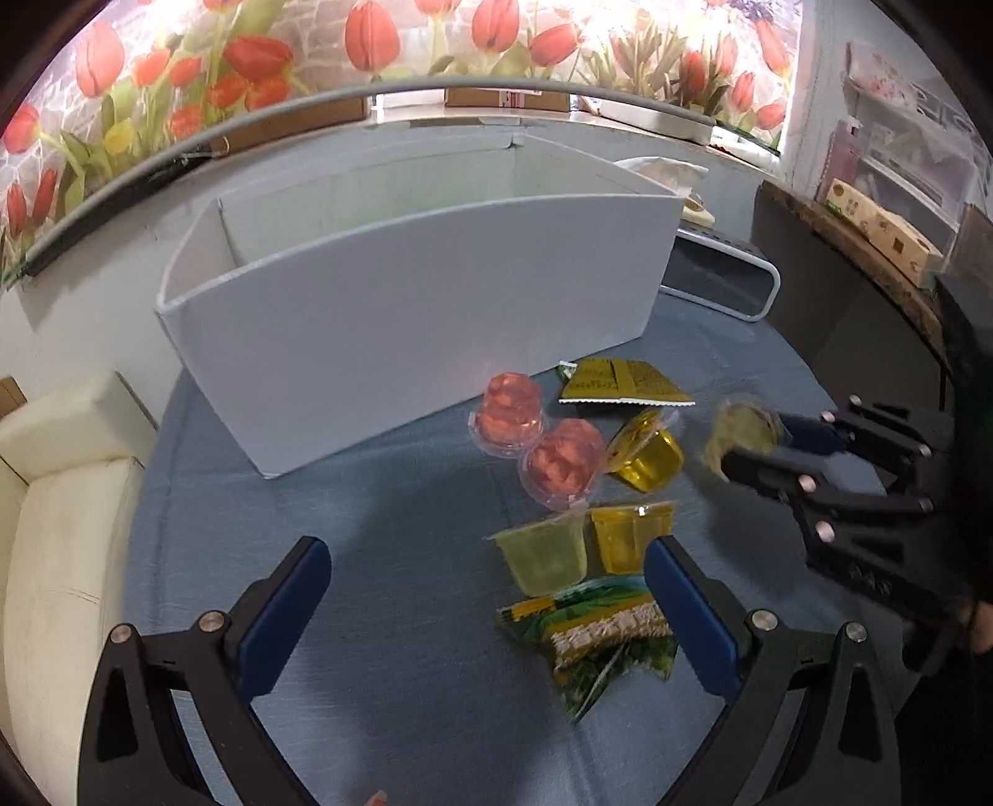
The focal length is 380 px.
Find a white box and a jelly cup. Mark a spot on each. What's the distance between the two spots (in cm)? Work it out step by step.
White box: pixel (353, 297), depth ~ 14.2 cm
Jelly cup: pixel (543, 552), depth ~ 15.2 cm
Gap across the image ~ 13.0 cm
Depth gap = 15.2 - 14.2 = 1.0 cm
Total distance = sqrt(gap across the image**2 + depth gap**2) = sqrt(13.0**2 + 1.0**2) = 13.0 cm
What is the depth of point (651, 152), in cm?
41.7
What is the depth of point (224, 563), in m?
0.16
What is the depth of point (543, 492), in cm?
18.7
